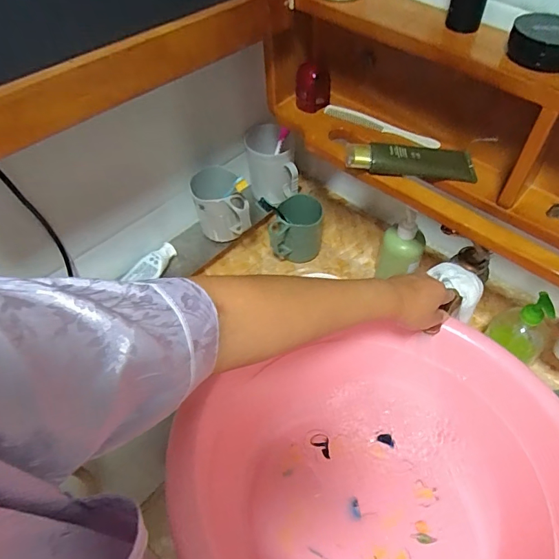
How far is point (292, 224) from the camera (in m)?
0.773
